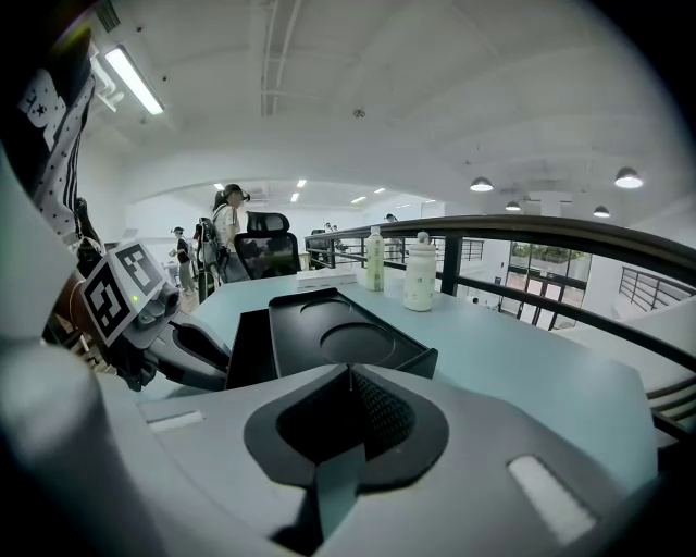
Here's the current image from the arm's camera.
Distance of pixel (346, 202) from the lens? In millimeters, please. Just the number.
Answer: 4958
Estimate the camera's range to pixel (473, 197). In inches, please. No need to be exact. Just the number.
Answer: 157
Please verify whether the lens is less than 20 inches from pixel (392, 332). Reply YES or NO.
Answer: YES.
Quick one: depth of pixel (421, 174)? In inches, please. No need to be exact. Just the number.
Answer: 132
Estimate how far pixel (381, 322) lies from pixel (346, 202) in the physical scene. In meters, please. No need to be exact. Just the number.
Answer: 5.42
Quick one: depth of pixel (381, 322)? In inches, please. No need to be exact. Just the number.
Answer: 8
